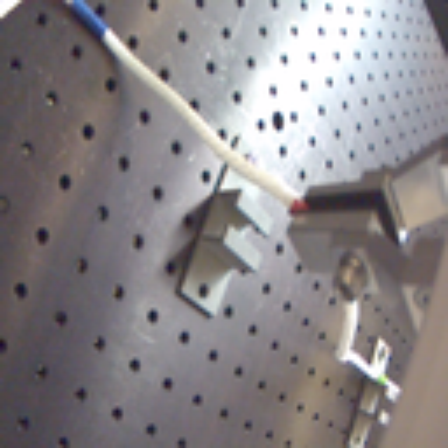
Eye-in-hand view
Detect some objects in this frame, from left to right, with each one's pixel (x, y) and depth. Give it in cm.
1. gray plastic bracket: [222, 246], 21.3 cm
2. gray plastic bracket: [365, 414], 33.7 cm

